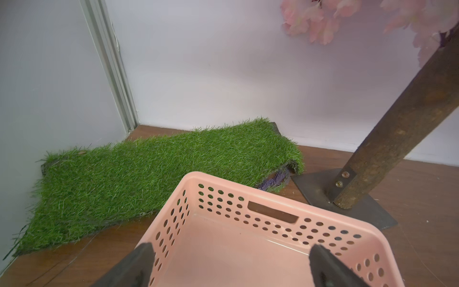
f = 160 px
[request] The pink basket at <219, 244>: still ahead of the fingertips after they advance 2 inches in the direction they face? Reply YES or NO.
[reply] YES
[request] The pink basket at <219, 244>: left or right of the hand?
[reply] left
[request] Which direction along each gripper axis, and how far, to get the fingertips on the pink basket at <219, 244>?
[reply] left by 0.6 inches, down by 6.0 inches, forward by 4.0 inches
